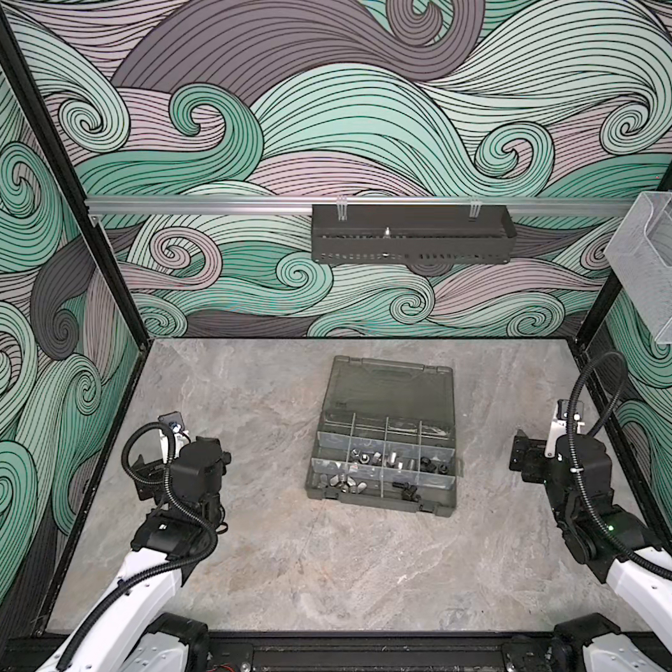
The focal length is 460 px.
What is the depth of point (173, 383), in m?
1.15
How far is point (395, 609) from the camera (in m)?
0.81
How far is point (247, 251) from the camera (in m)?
1.08
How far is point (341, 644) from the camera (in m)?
0.78
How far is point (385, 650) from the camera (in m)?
0.78
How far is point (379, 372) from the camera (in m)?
1.16
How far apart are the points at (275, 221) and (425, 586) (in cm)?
80.2
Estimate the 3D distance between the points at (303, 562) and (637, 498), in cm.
70.1
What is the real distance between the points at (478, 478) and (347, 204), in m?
0.63
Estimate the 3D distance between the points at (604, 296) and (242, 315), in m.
0.92
